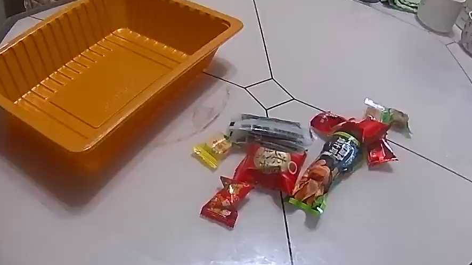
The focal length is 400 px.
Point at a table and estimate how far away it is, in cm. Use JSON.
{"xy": [136, 257], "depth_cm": 34.2}
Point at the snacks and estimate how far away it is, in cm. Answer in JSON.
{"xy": [296, 158], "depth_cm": 38.9}
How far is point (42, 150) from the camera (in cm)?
39.8
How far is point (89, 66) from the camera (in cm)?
48.2
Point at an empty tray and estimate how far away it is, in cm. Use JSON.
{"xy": [104, 65], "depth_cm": 48.5}
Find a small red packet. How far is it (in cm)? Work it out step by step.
Position in the image: (224, 204)
Edge pixels: (215, 222), (236, 180)
Apparent size = √((236 − 215)² + (222 − 180)²) = 47 px
Physical size ≈ 4.4 cm
Distance = focal length × physical size ÷ apparent size = 400 × 4.4 ÷ 47 = 37.4 cm
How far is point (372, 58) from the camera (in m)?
0.574
